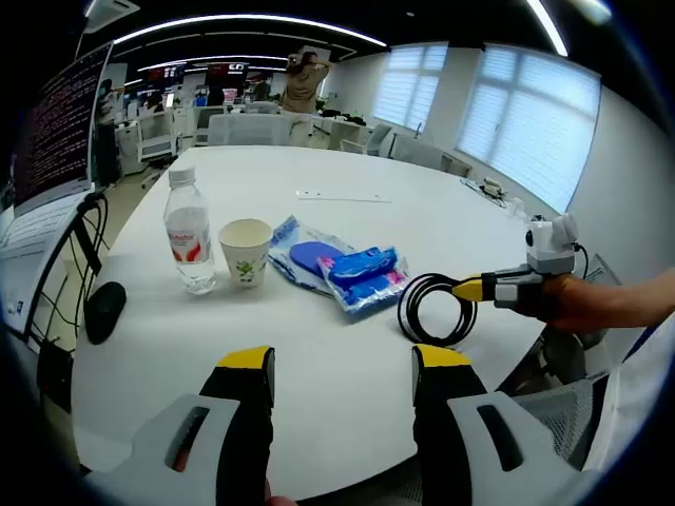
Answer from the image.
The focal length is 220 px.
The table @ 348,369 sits 237 mm from the camera.
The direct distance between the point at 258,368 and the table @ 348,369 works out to 182 mm.
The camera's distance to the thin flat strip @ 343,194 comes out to 636 mm.
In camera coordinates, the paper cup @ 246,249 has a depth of 247 mm.
